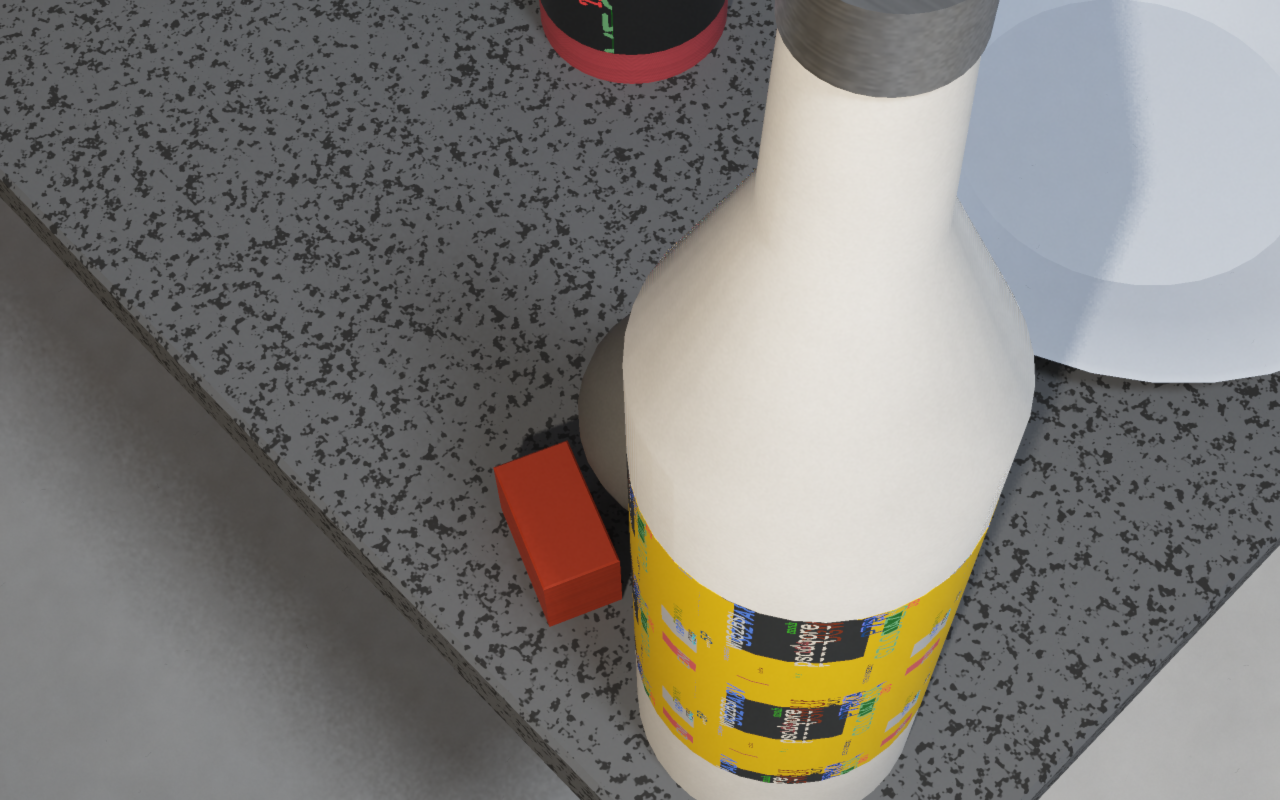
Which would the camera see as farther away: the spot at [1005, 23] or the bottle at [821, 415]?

spot at [1005, 23]

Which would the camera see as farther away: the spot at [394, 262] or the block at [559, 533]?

spot at [394, 262]

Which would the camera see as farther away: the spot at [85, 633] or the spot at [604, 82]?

spot at [85, 633]

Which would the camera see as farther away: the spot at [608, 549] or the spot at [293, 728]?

spot at [293, 728]

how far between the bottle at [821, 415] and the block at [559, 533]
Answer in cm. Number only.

20.2

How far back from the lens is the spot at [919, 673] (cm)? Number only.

40.8

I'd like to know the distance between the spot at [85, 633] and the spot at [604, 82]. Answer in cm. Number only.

77.7

